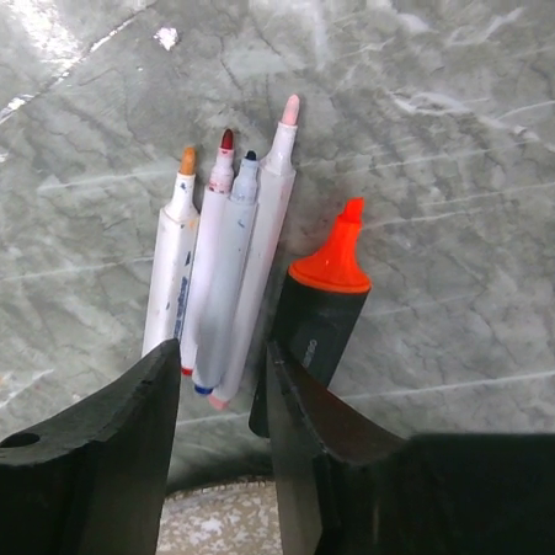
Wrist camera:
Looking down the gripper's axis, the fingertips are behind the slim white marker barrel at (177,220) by 29 millimeters.
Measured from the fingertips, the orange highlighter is 38 millimeters away.
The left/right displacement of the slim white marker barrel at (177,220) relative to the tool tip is 13 millimeters left.
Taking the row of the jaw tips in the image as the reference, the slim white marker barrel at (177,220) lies above it.
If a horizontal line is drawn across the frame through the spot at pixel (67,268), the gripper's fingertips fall below it.
